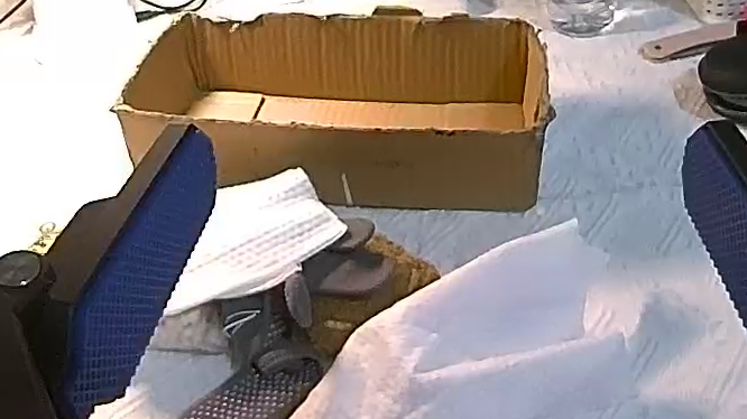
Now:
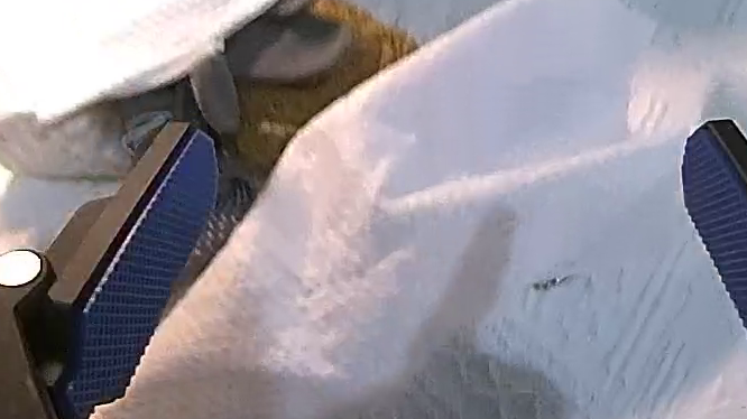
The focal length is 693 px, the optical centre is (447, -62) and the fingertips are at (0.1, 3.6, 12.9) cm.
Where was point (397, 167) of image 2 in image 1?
[425, 353]
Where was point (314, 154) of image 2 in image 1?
[368, 344]
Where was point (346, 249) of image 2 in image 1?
[391, 404]
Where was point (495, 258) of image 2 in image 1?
[487, 413]
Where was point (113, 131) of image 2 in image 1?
[215, 321]
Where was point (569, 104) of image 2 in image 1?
[541, 315]
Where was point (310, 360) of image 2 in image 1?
out of view
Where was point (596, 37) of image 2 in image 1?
[563, 269]
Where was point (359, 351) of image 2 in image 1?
out of view
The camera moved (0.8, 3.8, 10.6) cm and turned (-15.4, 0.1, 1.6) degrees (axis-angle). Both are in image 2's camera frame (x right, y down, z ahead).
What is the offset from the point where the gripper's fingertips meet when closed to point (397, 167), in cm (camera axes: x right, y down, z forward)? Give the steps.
Same point in image 1: (425, 353)
Lens distortion: large, but it mostly cancels out here
With the camera's turn undone = (425, 353) rotated by (15.4, -0.1, -1.6) degrees = (434, 131)
Shift in x = 434 - 397 = 37 px
Pixels from centre = 434 - 447 = -13 px
Depth = (focal length × move right - pixels from centre × move ahead) / shift = (693 × 0.8 - (-13) × 10.6) / 37 = (554.4 - (-137.8)) / 37 = 692.2 / 37 = 18.7 cm
Right of the camera ≈ -1.4 cm
Down from the camera ≈ 6.4 cm
From the fingertips = (right, down, depth) - fingertips = (-1.4, 6.4, 18.7) - (0.1, 3.6, 12.9) = (-1.5, 2.8, 5.8) cm
If I closed now, would that point be between the fingertips? no
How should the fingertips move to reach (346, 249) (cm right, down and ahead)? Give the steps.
Same point in image 1: (391, 404)
Lens distortion: too large to triangulate
Depth ≈ 16.8 cm
Right of the camera ≈ -2.6 cm
Down from the camera ≈ 8.2 cm
From the fingertips = (right, down, depth) - fingertips = (-2.6, 8.2, 16.8) - (0.1, 3.6, 12.9) = (-2.7, 4.6, 3.9) cm
If I closed now, would that point be between the fingertips? no
